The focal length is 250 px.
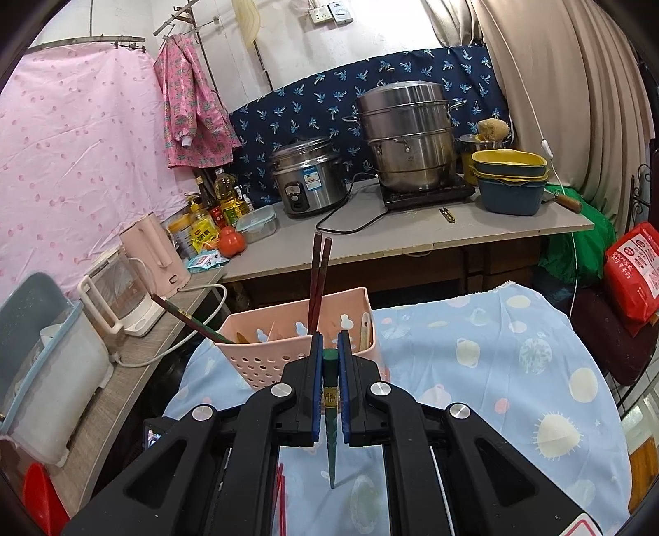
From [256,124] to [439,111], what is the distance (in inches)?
30.98

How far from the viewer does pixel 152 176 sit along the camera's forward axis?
833 millimetres

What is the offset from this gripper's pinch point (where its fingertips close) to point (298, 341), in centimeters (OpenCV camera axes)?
(-3.3, 2.7, 11.6)

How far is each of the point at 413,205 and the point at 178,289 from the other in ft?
2.40

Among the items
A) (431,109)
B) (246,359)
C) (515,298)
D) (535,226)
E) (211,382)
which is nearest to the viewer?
(246,359)

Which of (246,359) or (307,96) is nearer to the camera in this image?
(246,359)

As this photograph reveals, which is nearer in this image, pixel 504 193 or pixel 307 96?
pixel 504 193

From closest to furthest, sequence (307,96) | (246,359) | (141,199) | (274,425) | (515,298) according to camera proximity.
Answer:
(274,425) → (246,359) → (515,298) → (141,199) → (307,96)

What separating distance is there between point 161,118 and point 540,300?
1438 millimetres

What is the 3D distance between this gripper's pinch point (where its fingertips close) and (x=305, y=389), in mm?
52

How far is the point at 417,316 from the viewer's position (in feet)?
1.31

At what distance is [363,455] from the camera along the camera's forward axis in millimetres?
243

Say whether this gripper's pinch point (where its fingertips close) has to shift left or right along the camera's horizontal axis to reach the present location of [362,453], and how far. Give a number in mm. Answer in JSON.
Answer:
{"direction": "right", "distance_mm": 35}

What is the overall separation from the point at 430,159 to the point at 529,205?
30.2cm

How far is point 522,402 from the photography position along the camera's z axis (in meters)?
0.21

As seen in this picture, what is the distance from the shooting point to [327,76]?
795 mm

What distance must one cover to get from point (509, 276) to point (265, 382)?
75.5cm

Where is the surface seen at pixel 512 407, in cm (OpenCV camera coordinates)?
(21.3, 15.3, 21.5)

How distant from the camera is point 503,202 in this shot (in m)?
0.53

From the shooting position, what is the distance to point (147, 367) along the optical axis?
39.9 centimetres

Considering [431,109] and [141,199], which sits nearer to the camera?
[431,109]

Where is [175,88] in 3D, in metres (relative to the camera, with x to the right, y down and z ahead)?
(-0.664, -0.802, 0.704)

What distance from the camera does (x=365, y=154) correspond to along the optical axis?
1.00m

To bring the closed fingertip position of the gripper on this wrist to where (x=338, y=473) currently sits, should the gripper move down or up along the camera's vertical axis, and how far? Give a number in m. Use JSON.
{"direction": "down", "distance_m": 0.192}

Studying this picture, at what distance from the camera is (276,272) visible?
2.134 feet

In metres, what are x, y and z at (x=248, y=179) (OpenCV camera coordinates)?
(-0.411, -0.487, 1.158)

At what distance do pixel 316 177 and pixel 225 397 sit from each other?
697mm
